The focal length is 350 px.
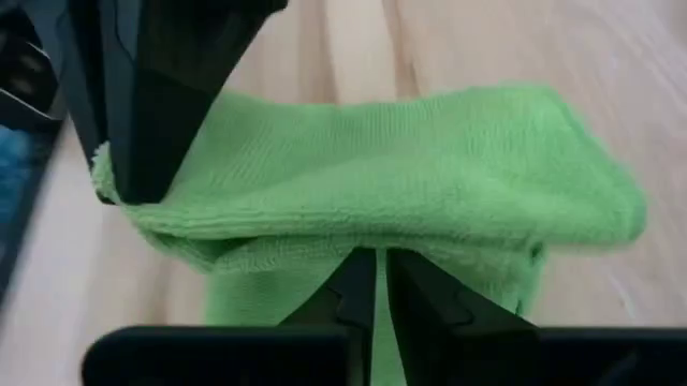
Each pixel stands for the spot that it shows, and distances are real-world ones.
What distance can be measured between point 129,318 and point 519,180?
18.4 cm

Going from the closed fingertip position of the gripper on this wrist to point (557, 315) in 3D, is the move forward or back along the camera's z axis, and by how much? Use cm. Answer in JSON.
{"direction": "forward", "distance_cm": 3.4}

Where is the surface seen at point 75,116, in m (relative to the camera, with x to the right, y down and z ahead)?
(-0.074, -0.022, 0.095)

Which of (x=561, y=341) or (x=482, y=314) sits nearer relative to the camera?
(x=561, y=341)

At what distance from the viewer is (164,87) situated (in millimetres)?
91

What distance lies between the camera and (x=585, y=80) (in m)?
0.187

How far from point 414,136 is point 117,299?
0.165 m

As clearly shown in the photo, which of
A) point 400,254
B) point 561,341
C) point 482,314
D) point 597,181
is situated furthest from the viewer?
point 597,181

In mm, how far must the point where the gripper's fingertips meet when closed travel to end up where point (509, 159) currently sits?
58

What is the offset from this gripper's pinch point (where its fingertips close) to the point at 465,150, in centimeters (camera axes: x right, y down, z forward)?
(3.3, -3.4, 1.6)

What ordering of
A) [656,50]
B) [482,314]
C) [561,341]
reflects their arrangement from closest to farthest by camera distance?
[561,341]
[482,314]
[656,50]

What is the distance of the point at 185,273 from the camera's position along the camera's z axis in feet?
0.571

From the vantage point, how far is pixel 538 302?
146 millimetres

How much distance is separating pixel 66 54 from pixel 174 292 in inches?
4.59

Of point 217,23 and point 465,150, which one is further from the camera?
point 465,150

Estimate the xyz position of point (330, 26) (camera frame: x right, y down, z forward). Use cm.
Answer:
(-1.0, -11.3, 23.2)

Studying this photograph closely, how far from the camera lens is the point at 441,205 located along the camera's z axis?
95 mm

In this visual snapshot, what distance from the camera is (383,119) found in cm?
13.6

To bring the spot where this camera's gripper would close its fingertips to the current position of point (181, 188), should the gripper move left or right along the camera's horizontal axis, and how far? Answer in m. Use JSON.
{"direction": "left", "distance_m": 0.060}

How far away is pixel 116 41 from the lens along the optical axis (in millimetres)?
86

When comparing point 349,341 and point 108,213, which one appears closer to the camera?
point 349,341

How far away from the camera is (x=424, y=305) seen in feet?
0.226

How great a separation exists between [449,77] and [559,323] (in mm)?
137

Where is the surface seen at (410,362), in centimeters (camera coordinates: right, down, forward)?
(1.5, 3.9, 8.0)

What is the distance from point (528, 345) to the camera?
3.7 centimetres

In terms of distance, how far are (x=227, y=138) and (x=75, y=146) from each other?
15.4 centimetres

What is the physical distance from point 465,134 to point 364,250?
0.209ft
